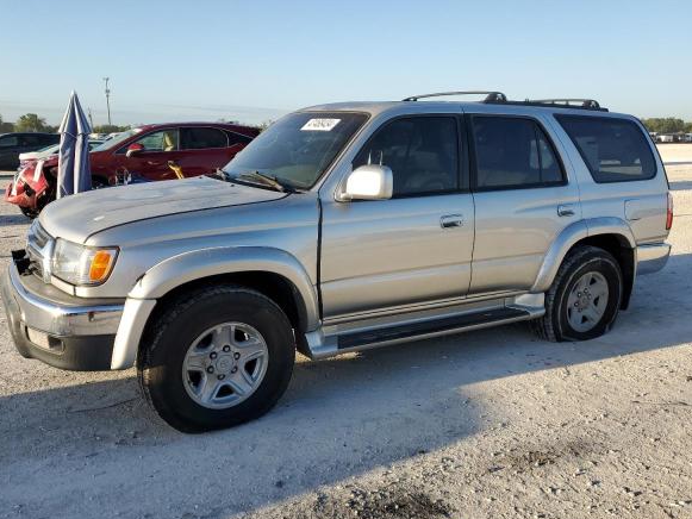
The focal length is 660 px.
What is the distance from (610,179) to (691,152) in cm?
4381

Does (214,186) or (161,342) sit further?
(214,186)

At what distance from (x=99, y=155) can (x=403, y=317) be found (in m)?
8.77

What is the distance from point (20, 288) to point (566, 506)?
310 cm

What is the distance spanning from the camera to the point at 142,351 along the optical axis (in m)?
3.55

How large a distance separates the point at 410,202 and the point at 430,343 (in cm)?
147

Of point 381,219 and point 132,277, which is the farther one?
point 381,219

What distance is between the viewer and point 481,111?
4.84m

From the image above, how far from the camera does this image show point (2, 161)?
76.8 feet

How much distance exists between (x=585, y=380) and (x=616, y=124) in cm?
231

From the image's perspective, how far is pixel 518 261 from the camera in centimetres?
488

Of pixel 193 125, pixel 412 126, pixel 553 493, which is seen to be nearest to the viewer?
pixel 553 493

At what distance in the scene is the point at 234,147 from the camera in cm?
1224

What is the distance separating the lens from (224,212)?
3.73 meters

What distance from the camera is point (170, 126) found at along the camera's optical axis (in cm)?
1181

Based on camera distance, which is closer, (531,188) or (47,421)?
(47,421)

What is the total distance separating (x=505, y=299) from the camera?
498 centimetres

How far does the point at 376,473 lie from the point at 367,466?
0.09 metres

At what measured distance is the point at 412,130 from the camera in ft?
14.7

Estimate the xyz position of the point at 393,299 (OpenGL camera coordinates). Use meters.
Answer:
(0.31, -0.26, -4.34)

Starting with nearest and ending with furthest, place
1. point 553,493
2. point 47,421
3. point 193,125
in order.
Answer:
1. point 553,493
2. point 47,421
3. point 193,125

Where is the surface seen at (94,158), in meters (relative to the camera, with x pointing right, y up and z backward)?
(-4.37, 1.75, -11.44)

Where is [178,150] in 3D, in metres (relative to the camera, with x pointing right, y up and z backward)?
(-2.99, 1.94, -11.77)
